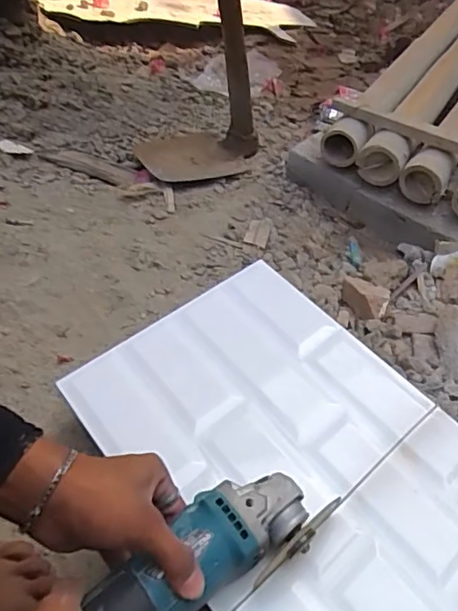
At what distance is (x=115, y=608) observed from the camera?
423 millimetres

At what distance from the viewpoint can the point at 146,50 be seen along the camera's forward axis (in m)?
1.398

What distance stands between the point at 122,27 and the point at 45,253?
2.668 feet

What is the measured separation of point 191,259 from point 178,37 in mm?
875

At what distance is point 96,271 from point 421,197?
53.8 centimetres

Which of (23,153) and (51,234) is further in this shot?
(23,153)

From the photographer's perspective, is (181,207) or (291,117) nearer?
(181,207)

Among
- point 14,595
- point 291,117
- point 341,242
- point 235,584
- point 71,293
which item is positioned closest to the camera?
point 235,584

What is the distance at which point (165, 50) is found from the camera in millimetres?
1413

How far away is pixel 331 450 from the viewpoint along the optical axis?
0.565 m

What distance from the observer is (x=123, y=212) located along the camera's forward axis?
90.7 centimetres

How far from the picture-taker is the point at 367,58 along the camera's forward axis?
1494 mm

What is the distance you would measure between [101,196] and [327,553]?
2.223 ft

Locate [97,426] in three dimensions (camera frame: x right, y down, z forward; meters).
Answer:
(-0.136, 0.123, 0.605)

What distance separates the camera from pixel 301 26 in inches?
63.44

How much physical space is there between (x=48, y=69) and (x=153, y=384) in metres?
0.708

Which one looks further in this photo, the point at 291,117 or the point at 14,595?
the point at 291,117

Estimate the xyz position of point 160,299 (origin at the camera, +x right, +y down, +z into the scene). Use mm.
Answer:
(-97, -13, 800)

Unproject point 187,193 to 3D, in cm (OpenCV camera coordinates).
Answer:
(-7.5, -20.9, 97.6)

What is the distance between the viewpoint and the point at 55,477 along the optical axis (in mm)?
421

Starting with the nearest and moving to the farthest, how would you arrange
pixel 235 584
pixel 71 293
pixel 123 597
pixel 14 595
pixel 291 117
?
1. pixel 123 597
2. pixel 235 584
3. pixel 14 595
4. pixel 71 293
5. pixel 291 117

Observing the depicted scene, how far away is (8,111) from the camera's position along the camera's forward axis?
930mm

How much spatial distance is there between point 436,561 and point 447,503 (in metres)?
0.055
